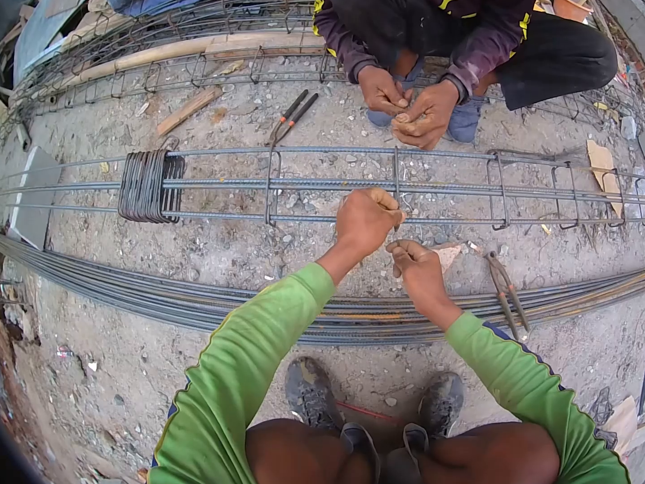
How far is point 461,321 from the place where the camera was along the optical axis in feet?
1.189

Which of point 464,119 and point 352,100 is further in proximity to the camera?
point 352,100

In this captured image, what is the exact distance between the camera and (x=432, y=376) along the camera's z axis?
21.73 inches

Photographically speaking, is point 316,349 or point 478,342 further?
point 316,349

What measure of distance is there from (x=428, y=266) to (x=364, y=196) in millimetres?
151

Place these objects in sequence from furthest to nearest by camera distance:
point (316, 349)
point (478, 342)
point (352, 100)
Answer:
point (352, 100)
point (316, 349)
point (478, 342)

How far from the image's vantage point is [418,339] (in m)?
0.584

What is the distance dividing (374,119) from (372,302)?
0.491 meters

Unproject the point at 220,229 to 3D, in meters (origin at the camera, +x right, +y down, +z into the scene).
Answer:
(-0.262, -0.025, 0.673)

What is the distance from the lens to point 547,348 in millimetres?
511

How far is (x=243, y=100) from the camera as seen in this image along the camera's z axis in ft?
2.451

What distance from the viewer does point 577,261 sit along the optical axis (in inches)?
21.33

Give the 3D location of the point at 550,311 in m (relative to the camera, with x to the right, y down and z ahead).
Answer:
(0.586, 0.213, 0.531)

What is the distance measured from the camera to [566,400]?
0.640 ft

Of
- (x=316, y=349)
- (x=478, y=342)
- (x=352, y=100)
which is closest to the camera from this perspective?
(x=478, y=342)

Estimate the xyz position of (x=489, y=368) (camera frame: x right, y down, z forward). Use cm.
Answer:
(23.1, 19.5, 31.7)

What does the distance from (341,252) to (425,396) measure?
412mm

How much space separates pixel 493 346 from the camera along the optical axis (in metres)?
0.319

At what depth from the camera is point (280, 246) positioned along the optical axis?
2.146 ft

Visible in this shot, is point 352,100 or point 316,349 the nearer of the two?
point 316,349

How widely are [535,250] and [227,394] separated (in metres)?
0.747

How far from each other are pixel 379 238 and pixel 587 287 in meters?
0.701

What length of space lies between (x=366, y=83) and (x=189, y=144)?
574mm
